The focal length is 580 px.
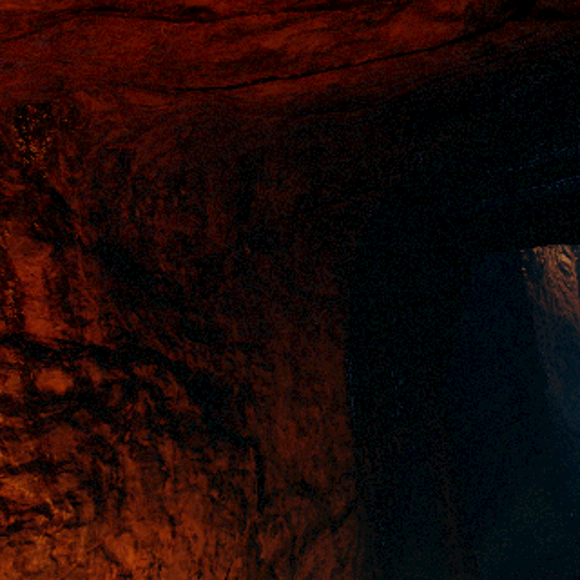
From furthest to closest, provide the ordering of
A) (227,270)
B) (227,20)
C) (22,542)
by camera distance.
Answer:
1. (227,270)
2. (22,542)
3. (227,20)

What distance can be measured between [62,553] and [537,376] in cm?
578

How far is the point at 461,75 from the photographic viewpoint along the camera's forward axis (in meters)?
2.74

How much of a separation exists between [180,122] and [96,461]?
5.63 ft

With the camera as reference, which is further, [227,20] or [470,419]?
[470,419]

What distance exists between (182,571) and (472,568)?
115 inches

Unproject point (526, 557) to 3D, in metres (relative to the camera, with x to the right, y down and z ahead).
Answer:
(2.80, 3.13, 6.62)

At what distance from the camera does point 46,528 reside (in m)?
2.92

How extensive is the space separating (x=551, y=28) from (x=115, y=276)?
2.40 meters

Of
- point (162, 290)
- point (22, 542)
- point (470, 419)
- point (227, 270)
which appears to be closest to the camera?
point (22, 542)

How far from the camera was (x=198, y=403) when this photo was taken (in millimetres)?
3671

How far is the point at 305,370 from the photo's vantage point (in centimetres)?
435

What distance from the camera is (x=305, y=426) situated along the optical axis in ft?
14.6

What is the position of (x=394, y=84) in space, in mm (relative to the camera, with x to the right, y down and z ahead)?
(456, -889, 2423)

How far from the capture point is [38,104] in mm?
2412

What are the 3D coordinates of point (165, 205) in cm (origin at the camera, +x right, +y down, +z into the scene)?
(-70, -50, 352)

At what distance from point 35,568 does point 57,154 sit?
6.13 feet

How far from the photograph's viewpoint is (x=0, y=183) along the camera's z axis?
8.11 feet

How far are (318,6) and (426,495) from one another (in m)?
5.60

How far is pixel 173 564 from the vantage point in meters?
3.52

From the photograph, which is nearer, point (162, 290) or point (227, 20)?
point (227, 20)

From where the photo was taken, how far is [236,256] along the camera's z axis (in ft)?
12.9

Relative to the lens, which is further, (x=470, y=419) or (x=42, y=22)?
(x=470, y=419)
